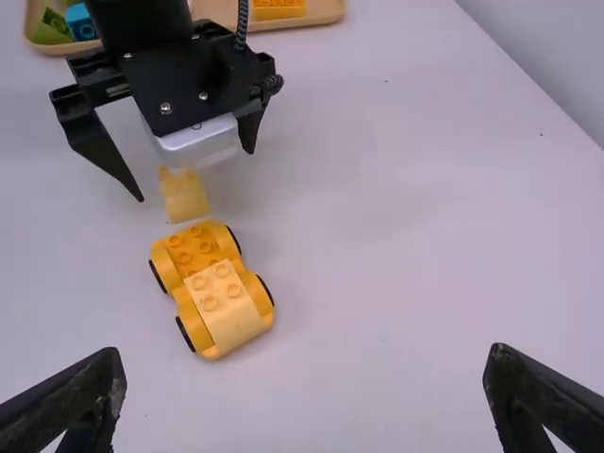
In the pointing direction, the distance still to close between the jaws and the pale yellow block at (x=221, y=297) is 11.7 centimetres.
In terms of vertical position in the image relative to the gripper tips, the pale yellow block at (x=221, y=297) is further up.
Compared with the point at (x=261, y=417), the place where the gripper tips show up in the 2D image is higher.
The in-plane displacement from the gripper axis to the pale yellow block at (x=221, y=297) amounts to 5.2 centimetres left and 6.4 centimetres down.
